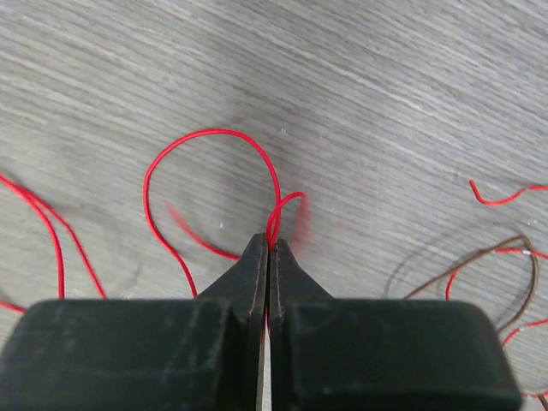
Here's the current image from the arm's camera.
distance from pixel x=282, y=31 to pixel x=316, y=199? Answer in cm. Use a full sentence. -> The Euclidean distance from pixel x=282, y=31 to pixel x=316, y=199 measures 6.8 cm.
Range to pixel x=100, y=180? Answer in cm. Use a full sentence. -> Pixel x=100, y=180 appears at a camera distance of 14.6 cm.
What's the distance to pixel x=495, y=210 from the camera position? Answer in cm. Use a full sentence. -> The depth of pixel x=495, y=210 is 14.7 cm.
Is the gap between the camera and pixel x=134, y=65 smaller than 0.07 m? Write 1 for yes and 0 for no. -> 0
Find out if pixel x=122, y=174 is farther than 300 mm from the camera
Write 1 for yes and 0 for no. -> 0
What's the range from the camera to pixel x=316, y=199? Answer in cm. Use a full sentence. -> Pixel x=316, y=199 lies at roughly 14.7 cm from the camera.
